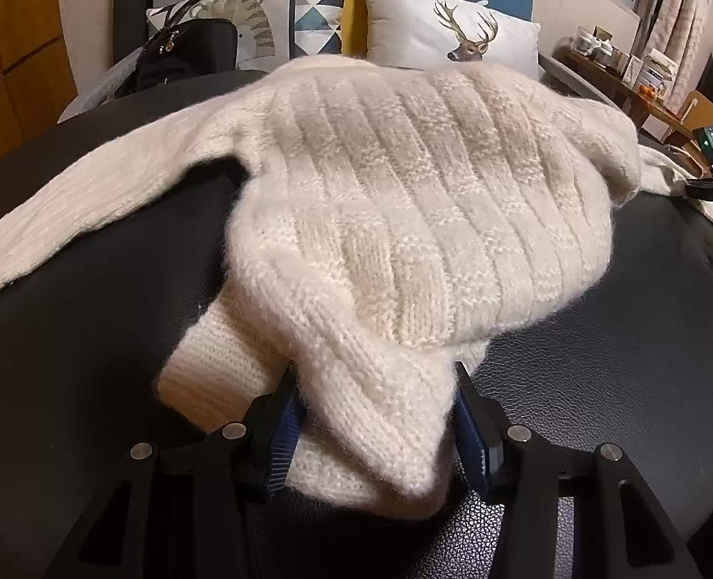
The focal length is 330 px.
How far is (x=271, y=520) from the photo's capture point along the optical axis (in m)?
0.100

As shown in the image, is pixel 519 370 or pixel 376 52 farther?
pixel 376 52

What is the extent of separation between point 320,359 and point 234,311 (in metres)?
0.046

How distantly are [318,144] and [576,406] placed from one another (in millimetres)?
179

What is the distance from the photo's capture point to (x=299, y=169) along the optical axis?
0.139m

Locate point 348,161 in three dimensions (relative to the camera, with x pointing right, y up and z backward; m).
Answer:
(-0.004, 0.054, -0.133)

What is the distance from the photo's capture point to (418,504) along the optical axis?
0.089 metres

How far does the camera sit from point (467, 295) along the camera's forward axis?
10.5cm

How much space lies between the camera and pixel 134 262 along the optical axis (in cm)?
16.3

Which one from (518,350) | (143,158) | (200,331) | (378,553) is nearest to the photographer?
(378,553)

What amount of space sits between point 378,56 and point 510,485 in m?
0.828

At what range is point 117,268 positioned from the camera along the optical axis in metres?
0.160

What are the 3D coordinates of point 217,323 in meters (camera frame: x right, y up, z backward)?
(-0.056, -0.013, -0.122)

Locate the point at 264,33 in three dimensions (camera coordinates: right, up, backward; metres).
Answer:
(-0.209, 0.560, -0.536)

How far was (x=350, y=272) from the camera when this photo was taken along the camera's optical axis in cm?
11.2

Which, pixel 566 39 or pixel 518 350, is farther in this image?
pixel 566 39

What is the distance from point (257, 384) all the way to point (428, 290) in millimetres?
69

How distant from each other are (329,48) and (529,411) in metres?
0.783

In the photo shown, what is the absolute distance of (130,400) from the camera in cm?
12.0

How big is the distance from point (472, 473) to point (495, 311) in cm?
5.6

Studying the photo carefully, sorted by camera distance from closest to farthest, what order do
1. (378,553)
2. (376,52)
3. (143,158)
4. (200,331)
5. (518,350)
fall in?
(378,553) → (200,331) → (518,350) → (143,158) → (376,52)

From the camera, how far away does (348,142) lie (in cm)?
13.3

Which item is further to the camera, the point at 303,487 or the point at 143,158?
the point at 143,158
